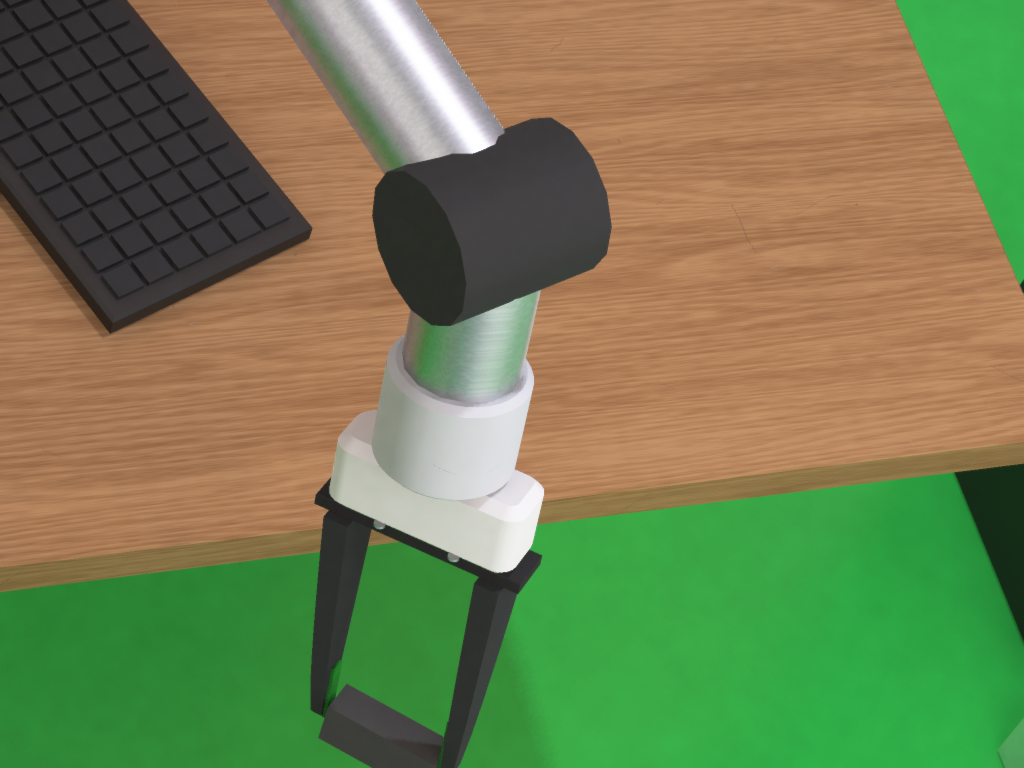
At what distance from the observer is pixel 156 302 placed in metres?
1.596

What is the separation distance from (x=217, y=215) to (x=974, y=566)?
4.006ft

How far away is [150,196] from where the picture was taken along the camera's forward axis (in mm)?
1627

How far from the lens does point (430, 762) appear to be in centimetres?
131.8

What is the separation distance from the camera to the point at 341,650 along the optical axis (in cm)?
132.5

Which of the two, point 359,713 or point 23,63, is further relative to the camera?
point 23,63

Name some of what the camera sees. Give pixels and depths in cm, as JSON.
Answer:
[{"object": "block", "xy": [378, 733], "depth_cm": 132.2}]

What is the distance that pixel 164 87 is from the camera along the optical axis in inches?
65.76

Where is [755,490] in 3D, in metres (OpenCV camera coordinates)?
(0.132, 0.058, 1.662)

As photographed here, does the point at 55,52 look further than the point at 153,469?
Yes

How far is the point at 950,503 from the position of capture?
8.918 feet

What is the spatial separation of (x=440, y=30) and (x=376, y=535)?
13.26 inches

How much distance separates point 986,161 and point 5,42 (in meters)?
1.489

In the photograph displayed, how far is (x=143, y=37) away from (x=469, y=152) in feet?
1.908

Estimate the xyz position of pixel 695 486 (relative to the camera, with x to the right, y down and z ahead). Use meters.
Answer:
(0.098, 0.055, 1.638)

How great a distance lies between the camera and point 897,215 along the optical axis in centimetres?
177.3

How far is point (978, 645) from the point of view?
103.93 inches
